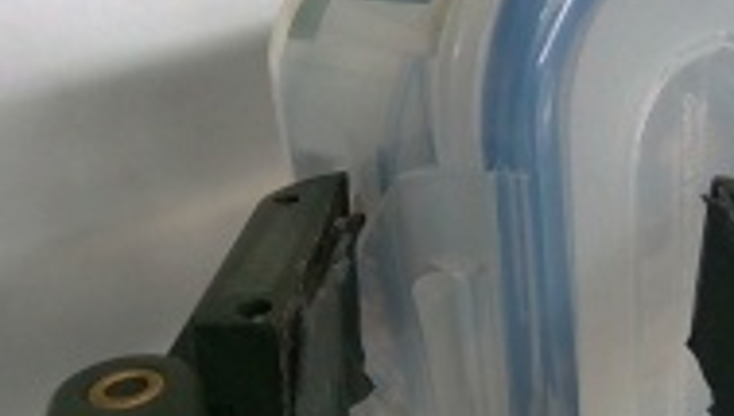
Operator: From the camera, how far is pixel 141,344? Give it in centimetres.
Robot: 16.6
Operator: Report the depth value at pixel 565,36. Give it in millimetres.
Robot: 82
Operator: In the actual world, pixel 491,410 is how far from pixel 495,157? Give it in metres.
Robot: 0.031
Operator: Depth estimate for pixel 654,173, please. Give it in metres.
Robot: 0.099
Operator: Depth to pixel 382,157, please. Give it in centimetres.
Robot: 10.5
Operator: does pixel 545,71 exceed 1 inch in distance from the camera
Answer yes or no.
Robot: yes
